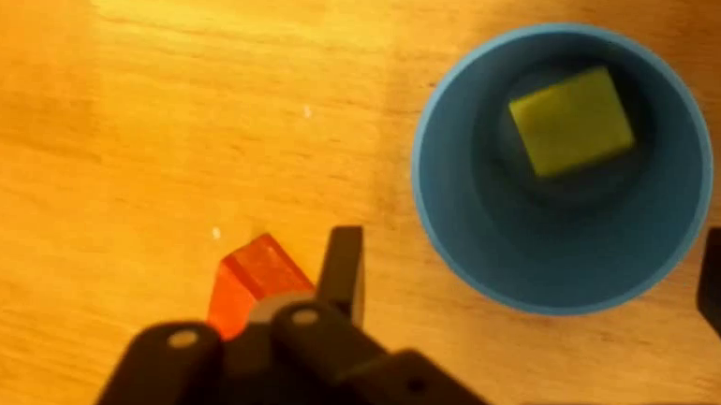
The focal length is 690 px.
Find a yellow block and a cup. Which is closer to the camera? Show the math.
Yellow block: at (574, 122), depth ≈ 24.3 cm
Cup: at (560, 274), depth ≈ 21.3 cm
Comparison: 21.3 < 24.3
Closer to the camera: cup
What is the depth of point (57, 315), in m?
0.366
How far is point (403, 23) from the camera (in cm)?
28.0
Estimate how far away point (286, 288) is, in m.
0.301
